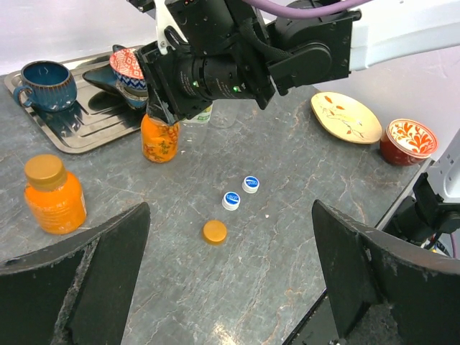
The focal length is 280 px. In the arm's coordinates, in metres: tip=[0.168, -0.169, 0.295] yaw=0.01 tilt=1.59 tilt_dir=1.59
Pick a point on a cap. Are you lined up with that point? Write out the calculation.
Cap: pixel (45, 172)
Where the gripper would land if lowered vertically: (180, 329)
Gap right in the picture ~ -0.183 m
Gap up in the picture ~ 0.129 m
Picture right, in the arm's axes = (cos(yaw), sin(yaw)) = (cos(0.01), sin(0.01)) = (1.000, 0.010)
Picture up, in the arm's axes = (-sin(yaw), cos(yaw)) = (-0.010, 1.000)
Move = gap right * picture right + gap up * picture up = -0.183 * (1.000, 0.010) + 0.129 * (-0.010, 1.000) = (-0.184, 0.127) m
Target = tip + move = (0.168, -0.169) + (-0.184, 0.127) = (-0.016, -0.042) m
Length of the move = sqrt((-0.184)**2 + 0.127**2) = 0.224 m
Lined up (within 0.02 m)? 0.224 >= 0.02, so no
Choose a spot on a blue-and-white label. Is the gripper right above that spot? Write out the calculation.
Blue-and-white label: pixel (232, 198)
Where the gripper would land if lowered vertically: (180, 329)
Gap right in the picture ~ 0.063 m
Gap up in the picture ~ 0.206 m
Picture right, in the arm's axes = (cos(yaw), sin(yaw)) = (cos(0.01), sin(0.01)) = (1.000, 0.010)
Picture up, in the arm's axes = (-sin(yaw), cos(yaw)) = (-0.010, 1.000)
Move = gap right * picture right + gap up * picture up = 0.063 * (1.000, 0.010) + 0.206 * (-0.010, 1.000) = (0.061, 0.207) m
Target = tip + move = (0.168, -0.169) + (0.061, 0.207) = (0.229, 0.038) m
Length of the move = sqrt(0.061**2 + 0.207**2) = 0.216 m
Lined up (within 0.02 m)? 0.216 >= 0.02, so no
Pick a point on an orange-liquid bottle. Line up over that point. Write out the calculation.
Orange-liquid bottle: pixel (53, 193)
Where the gripper would land if lowered vertically: (180, 329)
Gap right in the picture ~ -0.176 m
Gap up in the picture ~ 0.119 m
Picture right, in the arm's axes = (cos(yaw), sin(yaw)) = (cos(0.01), sin(0.01)) = (1.000, 0.010)
Picture up, in the arm's axes = (-sin(yaw), cos(yaw)) = (-0.010, 1.000)
Move = gap right * picture right + gap up * picture up = -0.176 * (1.000, 0.010) + 0.119 * (-0.010, 1.000) = (-0.177, 0.117) m
Target = tip + move = (0.168, -0.169) + (-0.177, 0.117) = (-0.009, -0.052) m
Length of the move = sqrt((-0.177)**2 + 0.117**2) = 0.212 m
Lined up before the move (within 0.02 m)? 0.212 >= 0.02, so no
